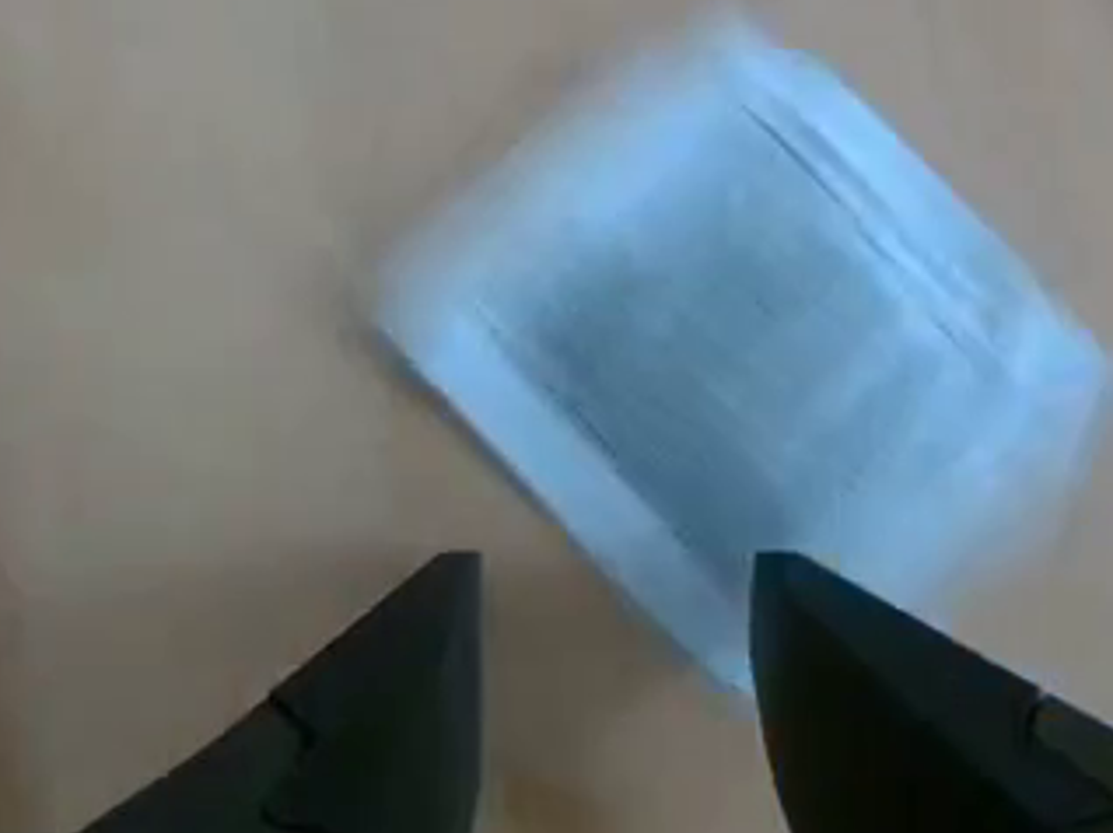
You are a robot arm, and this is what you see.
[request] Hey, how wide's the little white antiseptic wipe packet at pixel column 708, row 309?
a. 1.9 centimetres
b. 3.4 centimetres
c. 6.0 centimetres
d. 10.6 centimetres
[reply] c
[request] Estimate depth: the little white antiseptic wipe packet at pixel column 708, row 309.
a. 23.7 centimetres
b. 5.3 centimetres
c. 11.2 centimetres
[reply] c
